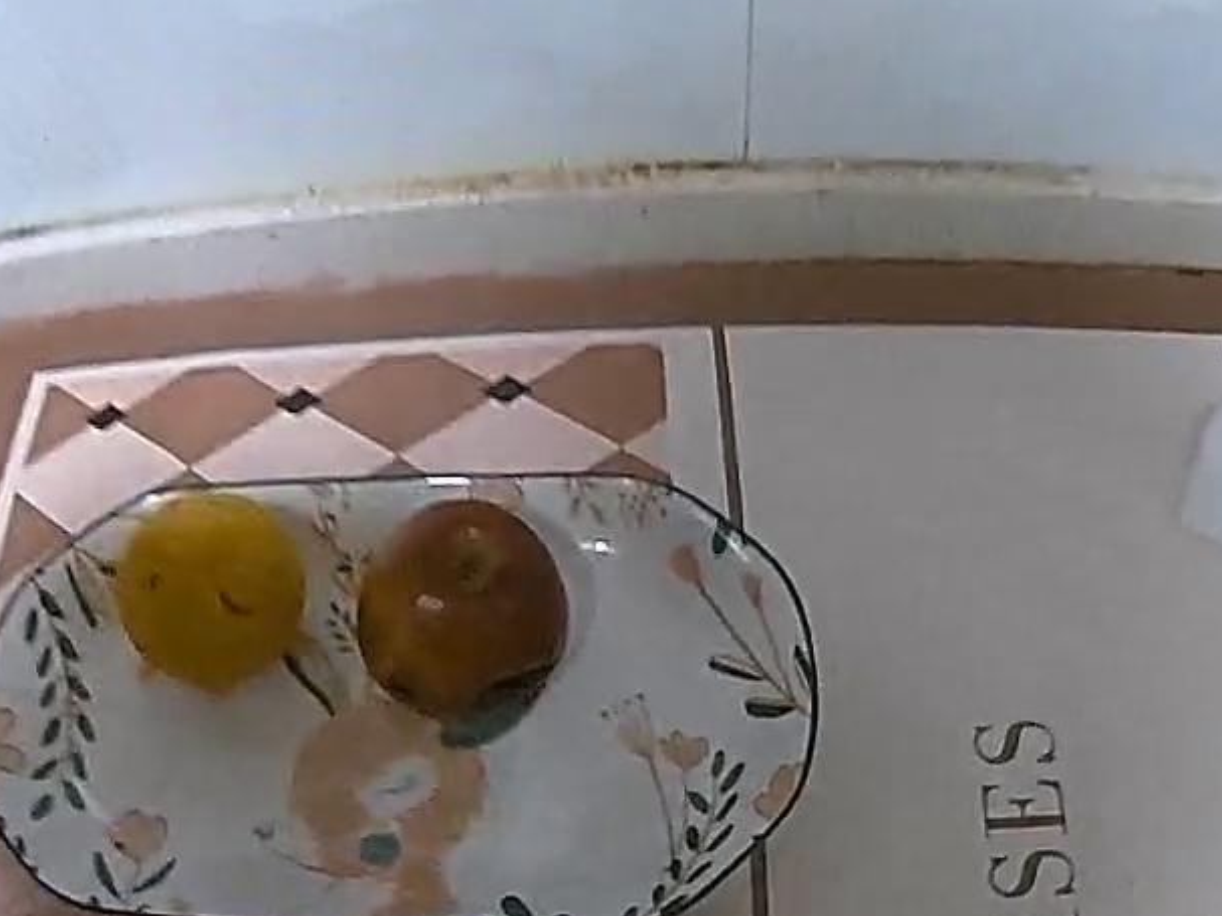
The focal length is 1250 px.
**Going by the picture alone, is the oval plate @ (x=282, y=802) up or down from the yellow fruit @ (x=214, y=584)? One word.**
Down.

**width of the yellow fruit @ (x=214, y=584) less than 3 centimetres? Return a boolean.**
False

